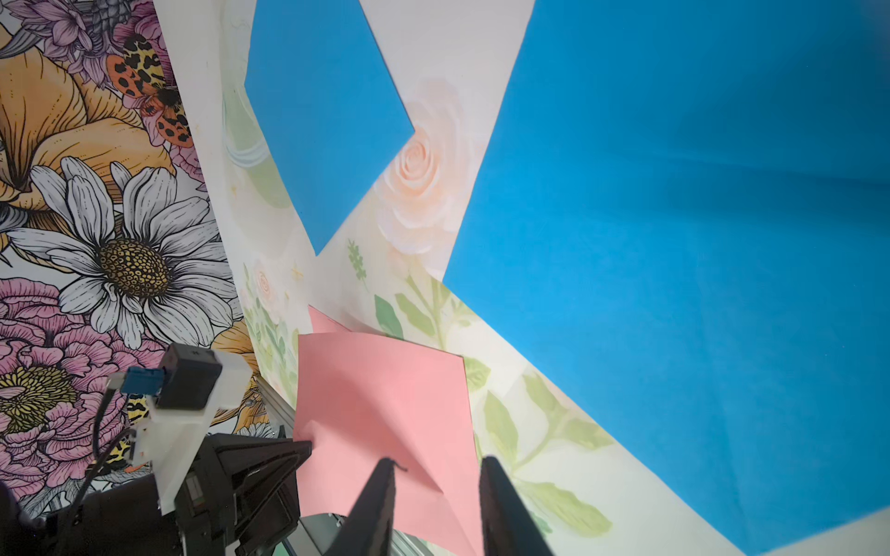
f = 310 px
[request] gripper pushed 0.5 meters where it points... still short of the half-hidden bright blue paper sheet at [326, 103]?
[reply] no
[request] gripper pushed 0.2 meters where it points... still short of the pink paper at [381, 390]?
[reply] no
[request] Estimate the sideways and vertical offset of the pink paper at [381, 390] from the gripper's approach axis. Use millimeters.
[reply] 57 left, then 129 down
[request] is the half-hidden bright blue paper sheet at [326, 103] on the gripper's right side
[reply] no
